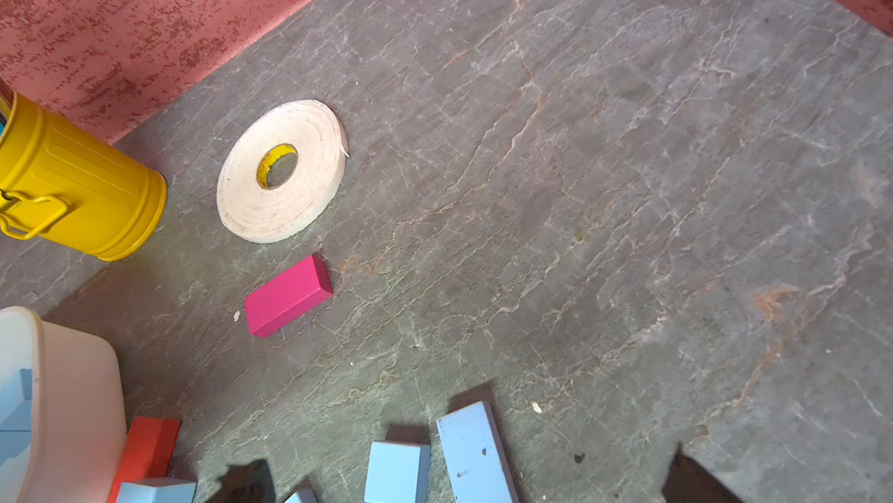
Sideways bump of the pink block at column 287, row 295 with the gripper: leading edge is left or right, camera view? left
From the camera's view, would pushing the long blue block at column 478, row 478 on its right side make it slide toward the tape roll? yes
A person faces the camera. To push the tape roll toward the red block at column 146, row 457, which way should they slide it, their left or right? right
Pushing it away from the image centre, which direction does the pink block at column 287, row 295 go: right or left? left
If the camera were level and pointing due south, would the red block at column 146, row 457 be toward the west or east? east
